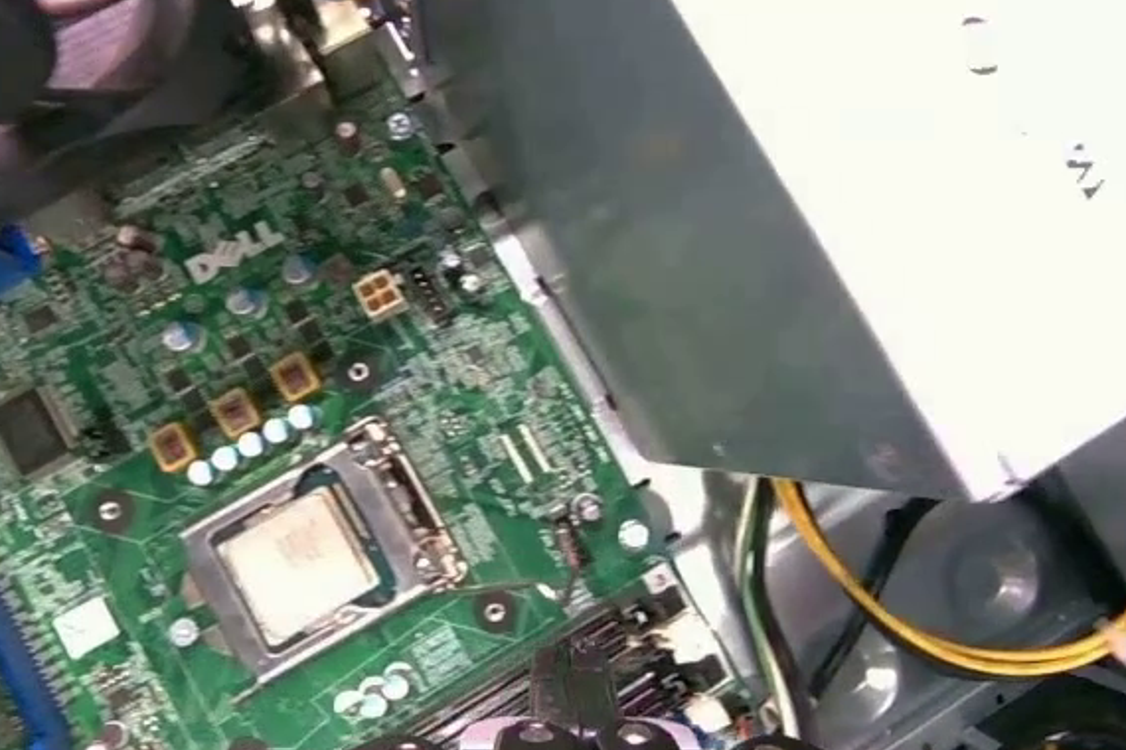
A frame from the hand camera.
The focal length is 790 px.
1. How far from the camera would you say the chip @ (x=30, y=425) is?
20.6 cm.
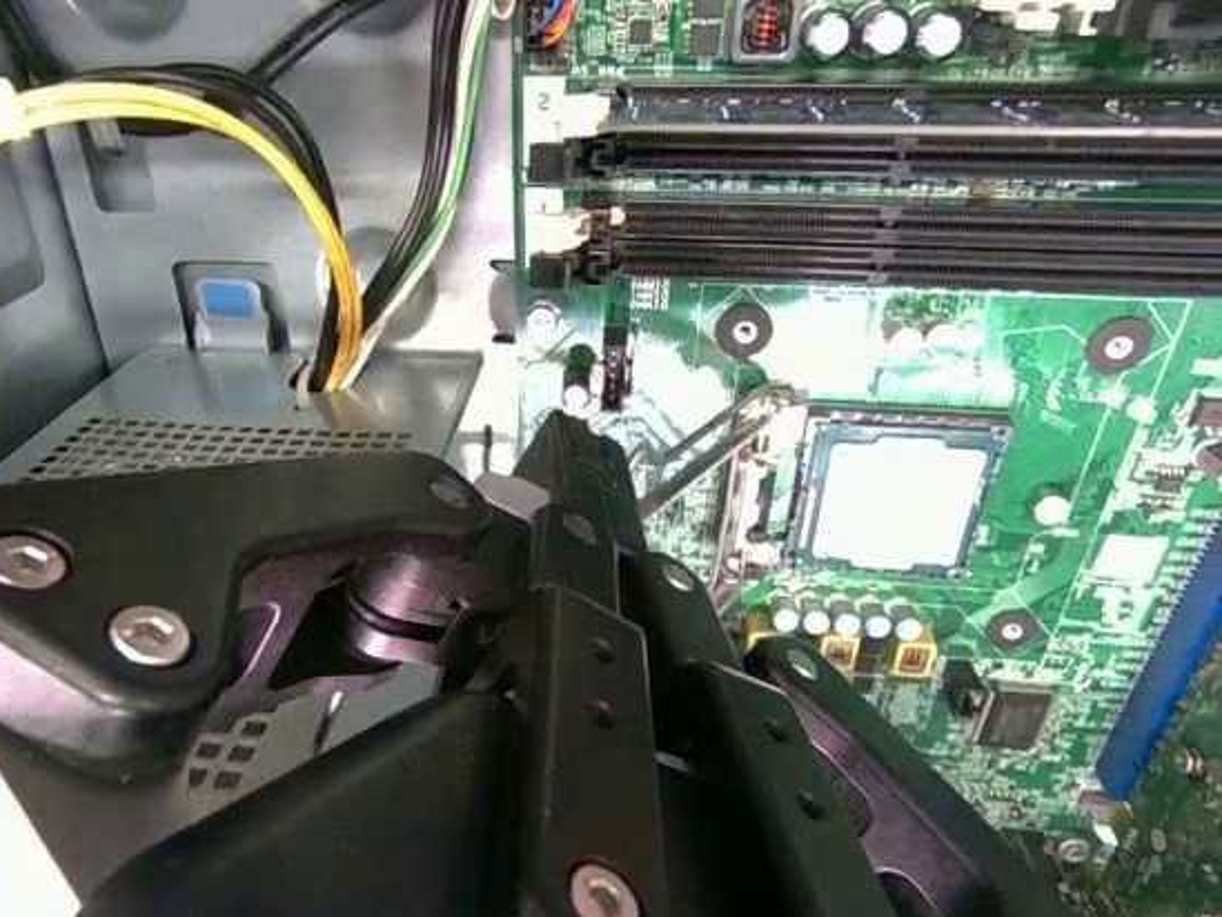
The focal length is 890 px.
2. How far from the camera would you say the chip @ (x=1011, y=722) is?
23.2 cm.
